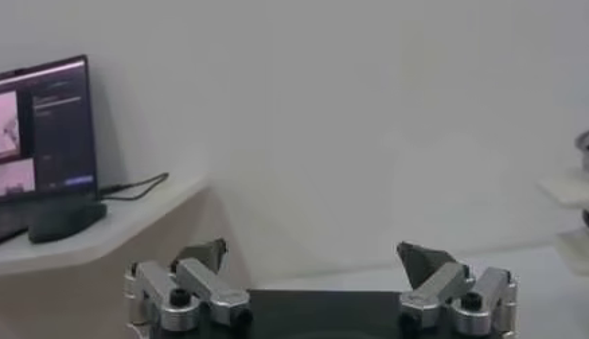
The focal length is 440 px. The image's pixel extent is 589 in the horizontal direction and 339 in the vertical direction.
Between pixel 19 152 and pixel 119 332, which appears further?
pixel 119 332

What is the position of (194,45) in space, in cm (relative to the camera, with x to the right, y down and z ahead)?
(-17.7, -21.9, 76.7)

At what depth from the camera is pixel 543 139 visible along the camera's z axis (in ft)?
2.284

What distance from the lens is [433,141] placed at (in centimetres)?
72.5

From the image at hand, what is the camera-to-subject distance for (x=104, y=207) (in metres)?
0.609

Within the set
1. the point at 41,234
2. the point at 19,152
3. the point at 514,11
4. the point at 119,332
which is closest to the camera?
the point at 41,234

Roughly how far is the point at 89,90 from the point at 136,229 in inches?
13.56

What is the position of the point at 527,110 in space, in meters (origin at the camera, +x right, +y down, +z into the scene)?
(0.370, -0.093, 0.693)

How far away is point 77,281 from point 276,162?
0.474 metres

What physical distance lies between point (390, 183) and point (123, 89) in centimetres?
51.0

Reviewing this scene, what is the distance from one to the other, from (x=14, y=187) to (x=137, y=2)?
1.333ft

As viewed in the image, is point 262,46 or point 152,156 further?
point 152,156

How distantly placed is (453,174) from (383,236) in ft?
0.513

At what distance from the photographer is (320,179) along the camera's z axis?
2.522 feet

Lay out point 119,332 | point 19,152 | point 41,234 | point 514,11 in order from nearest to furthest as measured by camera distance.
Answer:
point 41,234, point 514,11, point 19,152, point 119,332

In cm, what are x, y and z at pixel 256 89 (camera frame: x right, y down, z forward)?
(-6.7, -13.9, 76.1)

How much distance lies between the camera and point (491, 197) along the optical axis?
72.4cm

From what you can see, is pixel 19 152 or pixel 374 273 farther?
pixel 19 152

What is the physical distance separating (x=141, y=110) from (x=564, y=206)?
0.683 m

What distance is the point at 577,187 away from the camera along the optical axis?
375 millimetres

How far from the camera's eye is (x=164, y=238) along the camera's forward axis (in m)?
0.840

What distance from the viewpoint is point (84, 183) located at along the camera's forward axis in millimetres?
780

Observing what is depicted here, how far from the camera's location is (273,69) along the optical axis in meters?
0.750
